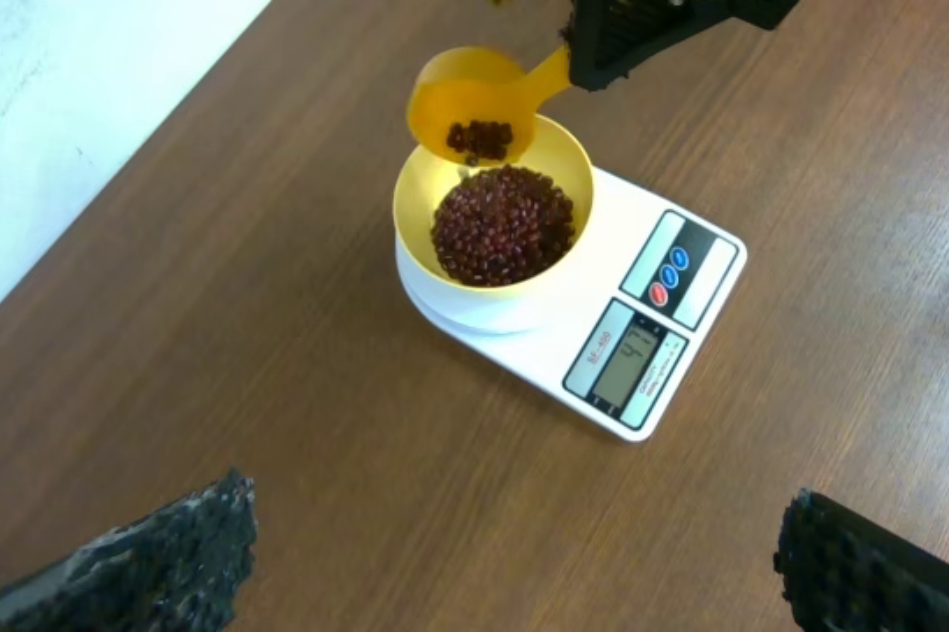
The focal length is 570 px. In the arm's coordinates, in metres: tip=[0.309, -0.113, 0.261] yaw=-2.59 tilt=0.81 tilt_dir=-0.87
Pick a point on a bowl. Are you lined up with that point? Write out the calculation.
Bowl: pixel (554, 157)
Spot straight below the gripper: (592, 521)
Error right in the picture ≈ -0.013 m
Error up in the picture ≈ 0.215 m
Picture right, in the arm's axes = (cos(yaw), sin(yaw)) = (cos(-2.59), sin(-2.59)) = (-0.852, -0.524)
Picture up, in the arm's axes = (-sin(yaw), cos(yaw)) = (0.524, -0.852)
Move = error right · picture right + error up · picture up = -0.013 · (-0.852, -0.524) + 0.215 · (0.524, -0.852) = (0.124, -0.176) m
Goal = tip + move = (0.309, -0.113) + (0.124, -0.176) = (0.433, -0.289) m
Length of the move = √(0.124² + (-0.176)²) = 0.215 m
Lined up (within 0.02 m)? 0.215 ≥ 0.02, so no
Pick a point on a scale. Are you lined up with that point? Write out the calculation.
Scale: pixel (598, 339)
Spot straight below the gripper: (592, 521)
Error right in the picture ≈ 0.008 m
Error up in the picture ≈ 0.109 m
Picture right, in the arm's axes = (cos(yaw), sin(yaw)) = (cos(-2.59), sin(-2.59)) = (-0.852, -0.524)
Picture up, in the arm's axes = (-sin(yaw), cos(yaw)) = (0.524, -0.852)
Move = error right · picture right + error up · picture up = 0.008 · (-0.852, -0.524) + 0.109 · (0.524, -0.852) = (0.050, -0.097) m
Goal = tip + move = (0.309, -0.113) + (0.050, -0.097) = (0.359, -0.210) m
Length of the move = √(0.050² + (-0.097)²) = 0.109 m
Lined up (within 0.02 m)? 0.109 ≥ 0.02, so no
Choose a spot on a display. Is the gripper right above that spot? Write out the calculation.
Display: pixel (628, 360)
Spot straight below the gripper: (592, 521)
Error right in the picture ≈ 0.027 m
Error up in the picture ≈ 0.095 m
Picture right, in the arm's axes = (cos(yaw), sin(yaw)) = (cos(-2.59), sin(-2.59)) = (-0.852, -0.524)
Picture up, in the arm's axes = (-sin(yaw), cos(yaw)) = (0.524, -0.852)
Move = error right · picture right + error up · picture up = 0.027 · (-0.852, -0.524) + 0.095 · (0.524, -0.852) = (0.027, -0.095) m
Goal = tip + move = (0.309, -0.113) + (0.027, -0.095) = (0.336, -0.208) m
Length of the move = √(0.027² + (-0.095)²) = 0.099 m
Lined up (within 0.02 m)? 0.099 ≥ 0.02, so no
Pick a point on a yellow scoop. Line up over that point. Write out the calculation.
Yellow scoop: pixel (473, 86)
Spot straight below the gripper: (592, 521)
Error right in the picture ≈ -0.043 m
Error up in the picture ≈ 0.194 m
Picture right, in the arm's axes = (cos(yaw), sin(yaw)) = (cos(-2.59), sin(-2.59)) = (-0.852, -0.524)
Picture up, in the arm's axes = (-sin(yaw), cos(yaw)) = (0.524, -0.852)
Move = error right · picture right + error up · picture up = -0.043 · (-0.852, -0.524) + 0.194 · (0.524, -0.852) = (0.138, -0.143) m
Goal = tip + move = (0.309, -0.113) + (0.138, -0.143) = (0.447, -0.256) m
Length of the move = √(0.138² + (-0.143)²) = 0.199 m
Lined up before the move (within 0.02 m)? 0.199 ≥ 0.02, so no
